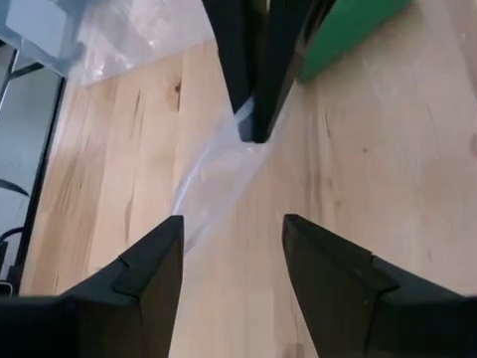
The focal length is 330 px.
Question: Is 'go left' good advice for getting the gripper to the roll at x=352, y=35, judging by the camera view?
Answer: No

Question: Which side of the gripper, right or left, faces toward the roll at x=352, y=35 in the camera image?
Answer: Right

